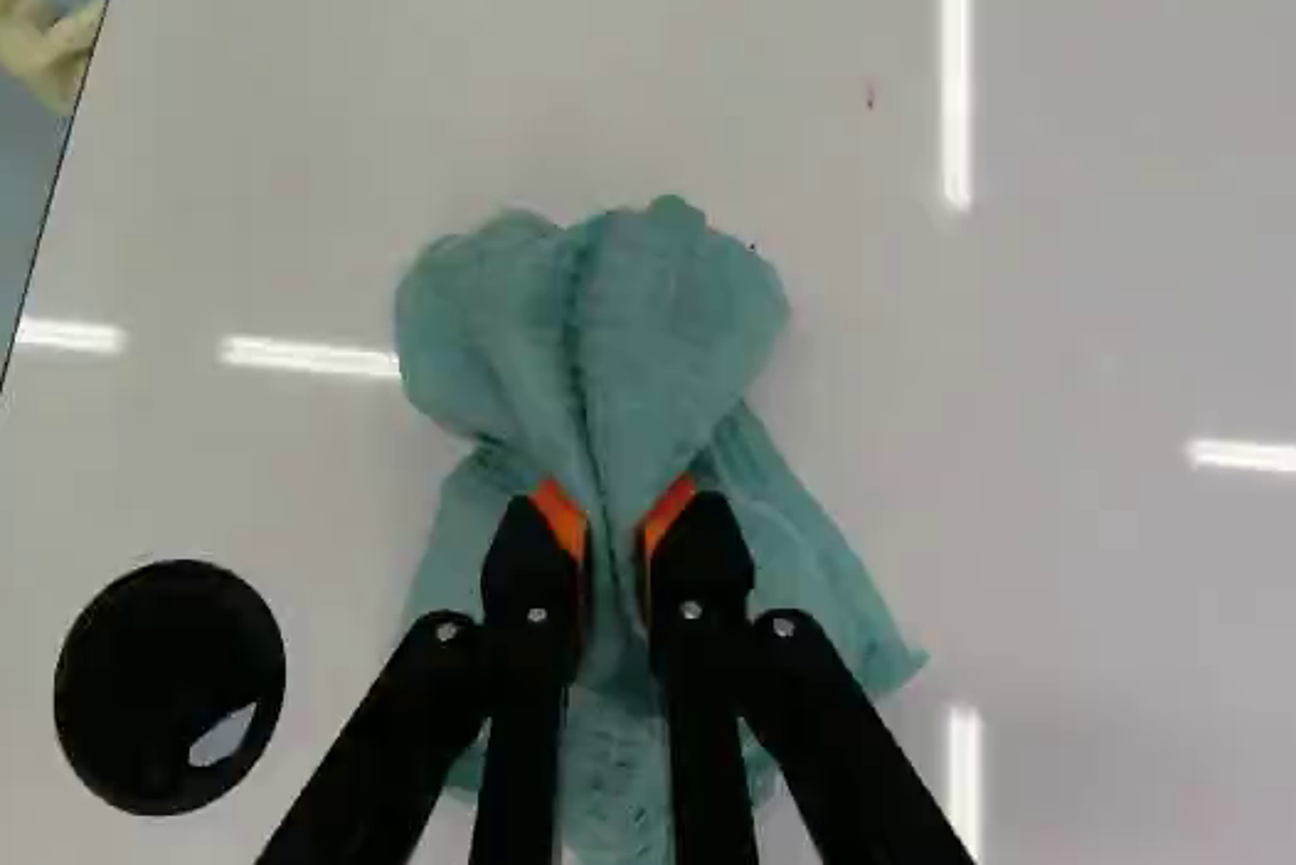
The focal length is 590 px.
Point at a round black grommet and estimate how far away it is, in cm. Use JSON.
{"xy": [171, 688], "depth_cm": 21.5}
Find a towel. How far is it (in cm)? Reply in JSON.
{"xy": [649, 331], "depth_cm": 18.4}
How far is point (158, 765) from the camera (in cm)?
20.9
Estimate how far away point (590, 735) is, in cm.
16.8
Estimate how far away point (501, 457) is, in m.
0.189
